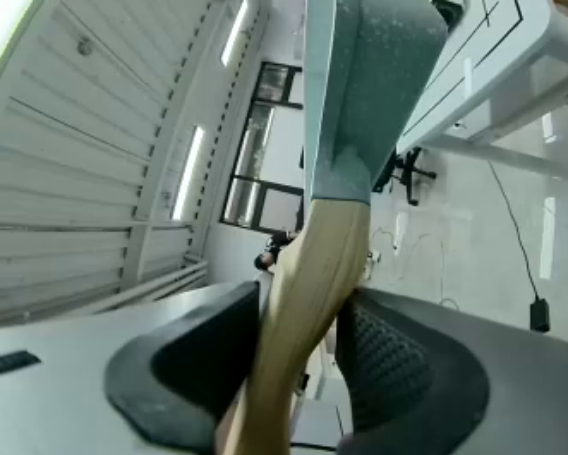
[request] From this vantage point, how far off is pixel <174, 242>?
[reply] Approx. 3.93 metres.
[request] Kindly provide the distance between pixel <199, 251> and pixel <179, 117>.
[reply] Approx. 2.54 metres.
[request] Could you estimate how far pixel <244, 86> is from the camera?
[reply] Approx. 4.37 metres.
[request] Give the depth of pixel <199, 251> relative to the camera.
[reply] Approx. 4.63 metres.
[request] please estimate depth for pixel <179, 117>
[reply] Approx. 2.75 metres.
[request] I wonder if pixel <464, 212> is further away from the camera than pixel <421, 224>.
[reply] No.
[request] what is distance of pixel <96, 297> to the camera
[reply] Approx. 2.49 metres.
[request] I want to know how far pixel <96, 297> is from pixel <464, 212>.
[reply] Approx. 3.40 metres.
